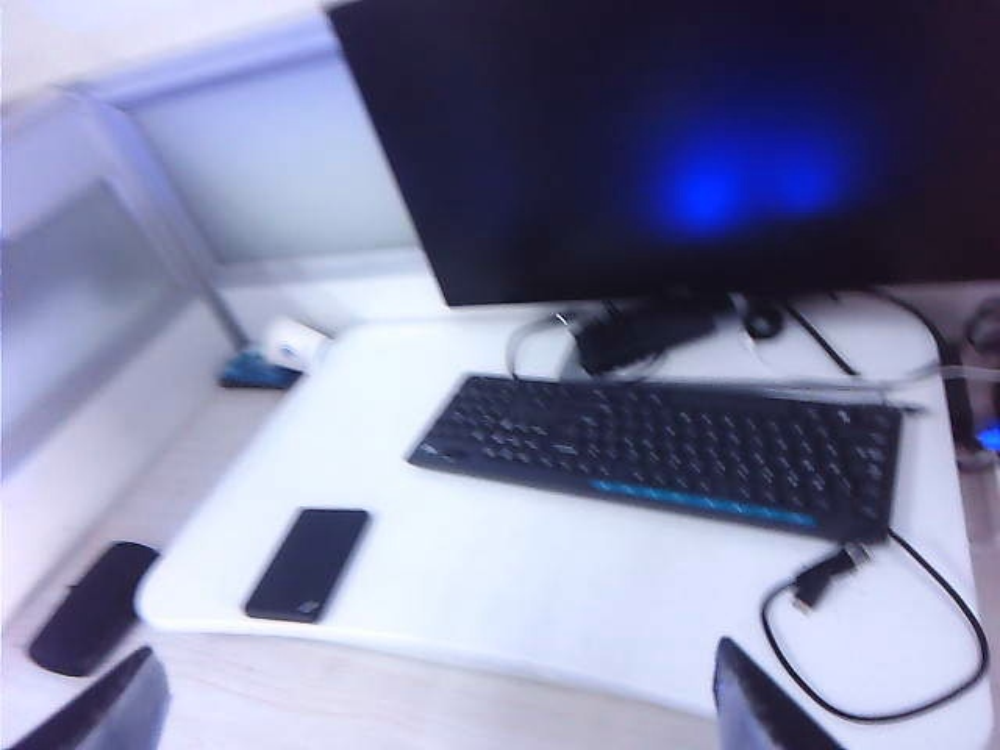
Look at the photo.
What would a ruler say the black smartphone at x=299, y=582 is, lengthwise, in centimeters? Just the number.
11.7
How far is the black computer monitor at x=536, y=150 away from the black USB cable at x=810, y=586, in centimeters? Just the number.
42.4
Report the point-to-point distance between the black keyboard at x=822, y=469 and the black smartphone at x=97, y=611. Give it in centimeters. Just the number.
72.7
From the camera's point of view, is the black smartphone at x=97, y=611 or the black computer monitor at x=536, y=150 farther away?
black smartphone
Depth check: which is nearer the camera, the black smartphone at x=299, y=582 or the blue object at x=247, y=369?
black smartphone
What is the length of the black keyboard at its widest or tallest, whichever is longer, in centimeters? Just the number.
42.9
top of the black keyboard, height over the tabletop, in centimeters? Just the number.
2.2
